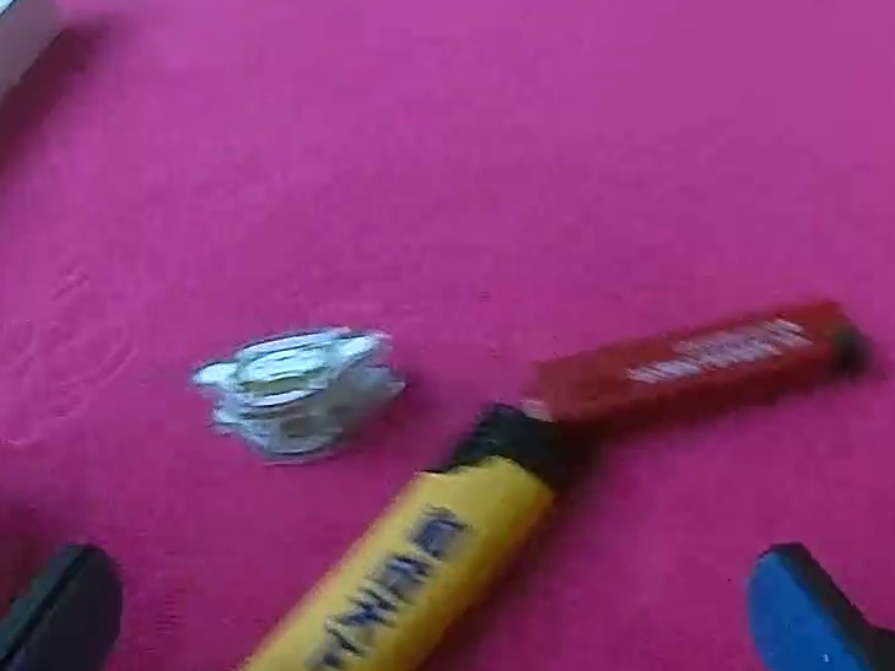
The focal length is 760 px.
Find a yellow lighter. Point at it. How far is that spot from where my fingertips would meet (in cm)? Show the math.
Where the fingertips would meet: at (439, 534), depth: about 12.9 cm
Yellow lighter: at (430, 557), depth: about 13.2 cm
Forward = object depth - fingertip depth = 13.2 - 12.9 = 0.3 cm
Right of the fingertips: about -0.2 cm
Down from the fingertips: about 0.5 cm
Total distance = sqrt(forward^2 + right^2 + down^2) = sqrt(0.3^2 + (-0.2)^2 + 0.5^2) = 0.6 cm
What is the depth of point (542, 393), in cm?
15.6
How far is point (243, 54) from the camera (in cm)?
29.7
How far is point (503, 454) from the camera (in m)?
0.145
